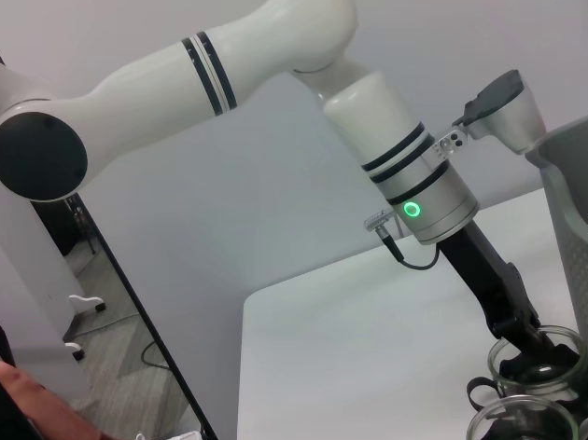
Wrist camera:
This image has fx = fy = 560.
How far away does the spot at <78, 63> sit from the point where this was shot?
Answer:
Approximately 687 mm.
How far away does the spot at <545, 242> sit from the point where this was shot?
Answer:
Approximately 655 mm.
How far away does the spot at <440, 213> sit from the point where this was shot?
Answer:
Approximately 429 mm.
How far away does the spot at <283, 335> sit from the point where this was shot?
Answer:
Approximately 689 mm.
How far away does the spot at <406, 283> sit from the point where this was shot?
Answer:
Approximately 685 mm.
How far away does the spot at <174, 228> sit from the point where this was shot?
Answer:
Approximately 776 mm.
